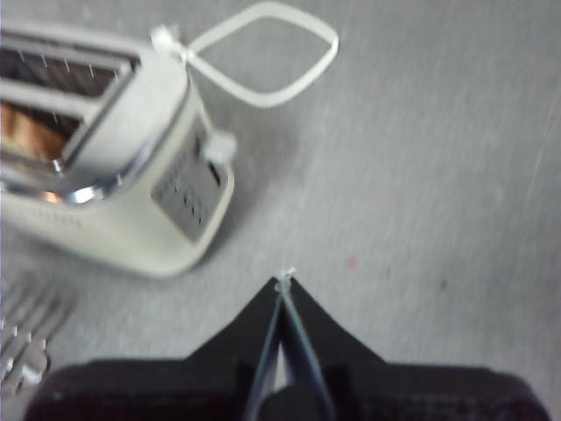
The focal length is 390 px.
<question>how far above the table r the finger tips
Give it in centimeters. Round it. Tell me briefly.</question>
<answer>To bring its tips level with the table, the hand must descend 26 cm.</answer>
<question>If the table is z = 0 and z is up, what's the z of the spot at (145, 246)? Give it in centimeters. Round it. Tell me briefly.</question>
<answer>The spot at (145, 246) is 10 cm above the table.</answer>
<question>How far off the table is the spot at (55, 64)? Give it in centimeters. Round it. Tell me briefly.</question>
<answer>The spot at (55, 64) is 17 cm above the table.</answer>
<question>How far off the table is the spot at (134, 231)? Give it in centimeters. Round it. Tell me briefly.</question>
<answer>Measured up from the table, the spot at (134, 231) is at 13 cm.</answer>
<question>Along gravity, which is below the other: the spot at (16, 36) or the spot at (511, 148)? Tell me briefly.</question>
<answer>Of the spot at (16, 36) and the spot at (511, 148), the spot at (511, 148) is lower.</answer>
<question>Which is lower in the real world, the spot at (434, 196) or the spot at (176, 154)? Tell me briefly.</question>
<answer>Of the spot at (434, 196) and the spot at (176, 154), the spot at (434, 196) is lower.</answer>
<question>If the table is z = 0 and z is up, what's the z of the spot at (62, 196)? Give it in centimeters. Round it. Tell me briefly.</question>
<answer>Relative to the table, the height of the spot at (62, 196) is 18 cm.</answer>
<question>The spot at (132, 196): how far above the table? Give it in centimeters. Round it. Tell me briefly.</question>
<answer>Measured up from the table, the spot at (132, 196) is at 16 cm.</answer>
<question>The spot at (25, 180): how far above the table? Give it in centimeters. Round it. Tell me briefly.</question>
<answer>Relative to the table, the height of the spot at (25, 180) is 18 cm.</answer>
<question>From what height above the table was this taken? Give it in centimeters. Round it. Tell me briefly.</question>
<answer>The camera is 39 cm above the table.</answer>
